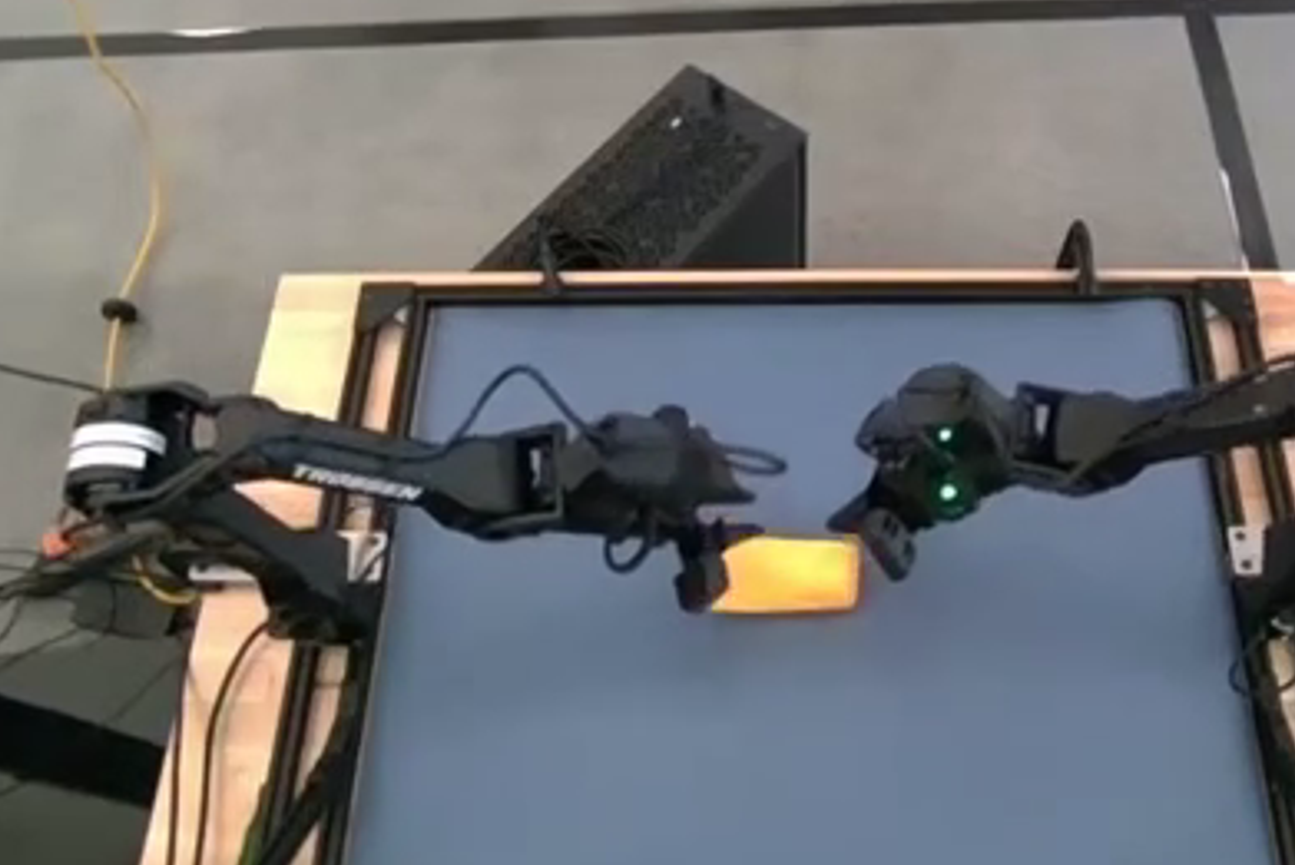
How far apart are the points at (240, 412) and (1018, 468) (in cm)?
55.6
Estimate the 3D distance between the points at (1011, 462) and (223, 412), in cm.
56.1
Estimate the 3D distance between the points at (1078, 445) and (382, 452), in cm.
51.3
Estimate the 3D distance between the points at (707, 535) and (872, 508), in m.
0.141
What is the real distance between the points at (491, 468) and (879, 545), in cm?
31.1
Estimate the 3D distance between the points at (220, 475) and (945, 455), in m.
0.542
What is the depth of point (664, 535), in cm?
89.9
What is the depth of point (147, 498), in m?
0.674
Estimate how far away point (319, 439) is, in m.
0.721
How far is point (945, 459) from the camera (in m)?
0.885
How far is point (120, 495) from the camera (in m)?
0.670
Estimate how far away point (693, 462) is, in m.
0.862
